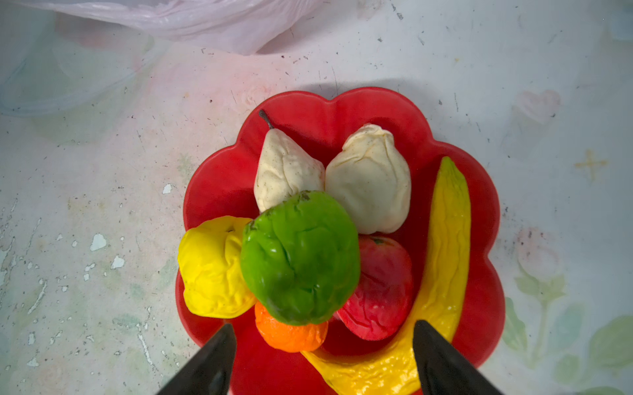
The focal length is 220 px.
1. How far is it, along the gripper's heading, from the fingertips to the red plate at pixel 219,177?
1) 9.0 cm
2) 17.9 cm
3) 12.7 cm
4) 6.4 cm
3
2. can u tell if the red plate at pixel 219,177 is left or right of gripper
1) right
2) left
2
3. What two moves in the plane normal to the approach direction would put the TCP in line with the fruits at pixel 301,257 in cm?
0.9 cm to the left, 1.4 cm up.
